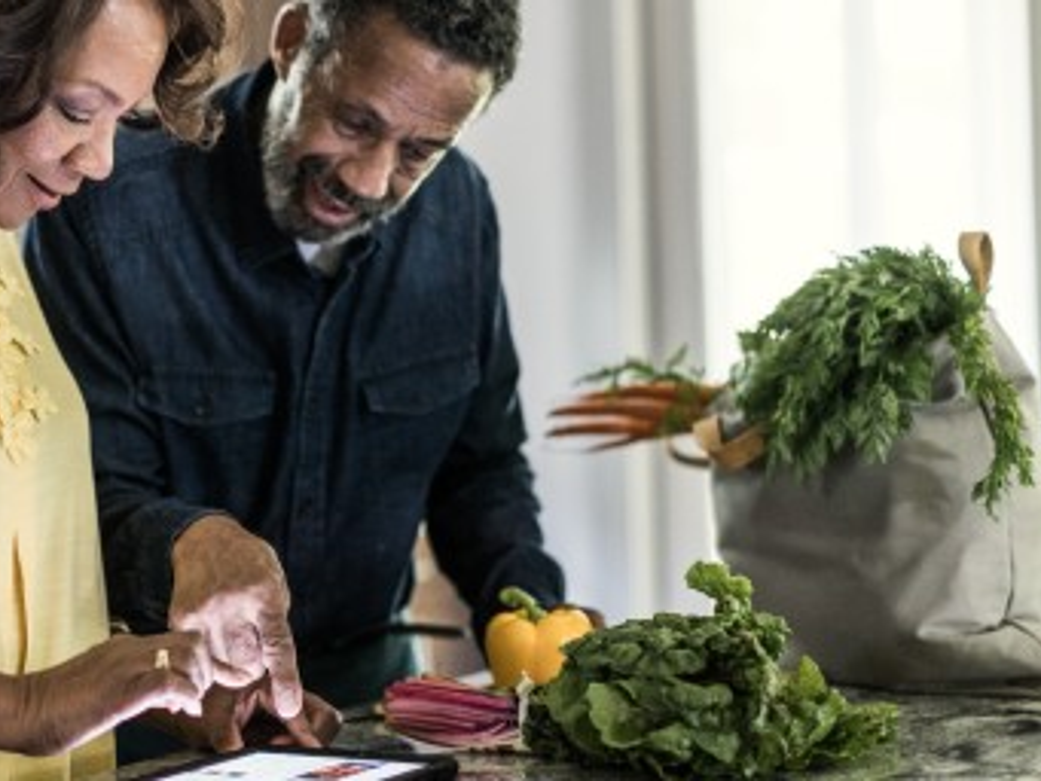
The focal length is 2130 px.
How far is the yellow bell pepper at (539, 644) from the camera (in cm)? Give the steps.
Endpoints: (484, 629), (594, 629)
Physical size ≈ 11.1 cm
Apparent size = 594 − 484 = 110 px
Distance from the camera = focal length × physical size / apparent size = 2130 × 11.1 / 110 = 214.9 cm
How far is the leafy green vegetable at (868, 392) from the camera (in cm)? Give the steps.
Endpoints: (729, 391), (1022, 392)
Physical size ≈ 28.4 cm
Apparent size = √((1022 − 729)² + (392 − 391)²) = 293 px
Distance from the camera = focal length × physical size / apparent size = 2130 × 28.4 / 293 = 206.5 cm
